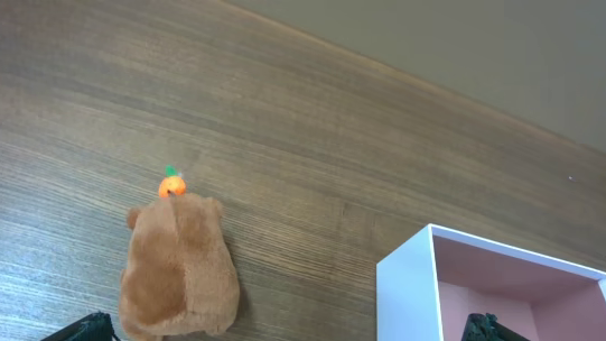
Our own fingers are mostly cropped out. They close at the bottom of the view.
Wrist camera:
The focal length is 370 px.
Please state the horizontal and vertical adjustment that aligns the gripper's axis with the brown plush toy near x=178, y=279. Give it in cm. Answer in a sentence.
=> The sideways and vertical offset from the gripper's axis to the brown plush toy near x=178, y=279 is 6.7 cm left and 6.7 cm down.
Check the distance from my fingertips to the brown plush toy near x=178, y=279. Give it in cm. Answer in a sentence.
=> The brown plush toy near x=178, y=279 sits 14.3 cm from the gripper's fingertips.
